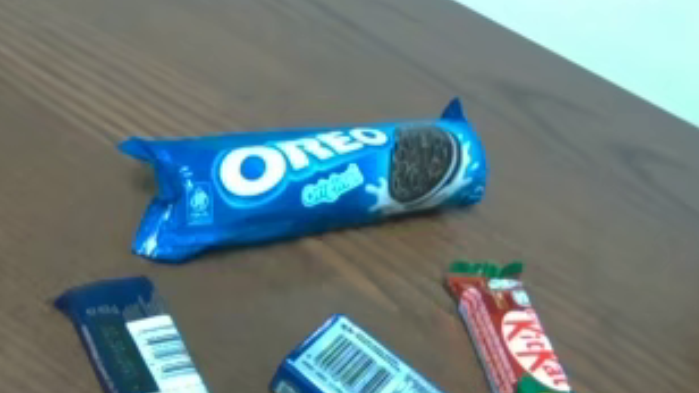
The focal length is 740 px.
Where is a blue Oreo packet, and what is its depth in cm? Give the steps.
Location: (273, 185)
Opposite edges: (301, 130), (313, 232)
Apparent span = √((313 - 301)² + (232 - 130)²) = 103 px
Physical span ≈ 4.4 cm
Distance from the camera = focal length · physical span / apparent span = 740 · 4.4 / 103 = 31.6 cm
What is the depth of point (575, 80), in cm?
54.4
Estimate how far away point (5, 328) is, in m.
0.260
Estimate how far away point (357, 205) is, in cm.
32.8
